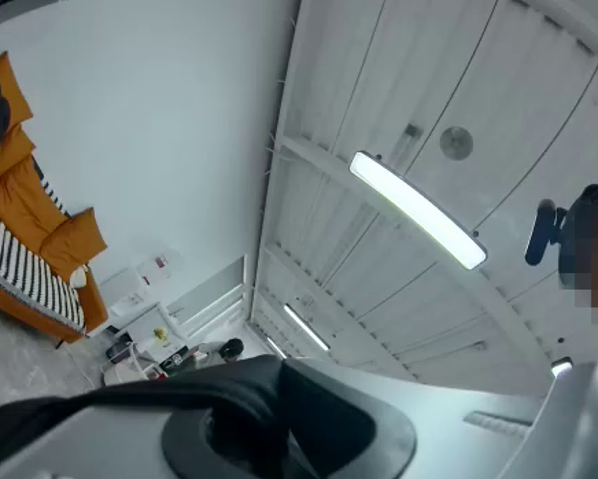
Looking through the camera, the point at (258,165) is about 2.67 m away.
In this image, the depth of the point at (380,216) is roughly 2.21 m.
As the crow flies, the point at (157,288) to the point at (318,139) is 2.91 m.
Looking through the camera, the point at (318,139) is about 2.28 m away.
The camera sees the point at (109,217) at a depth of 1.45 m.
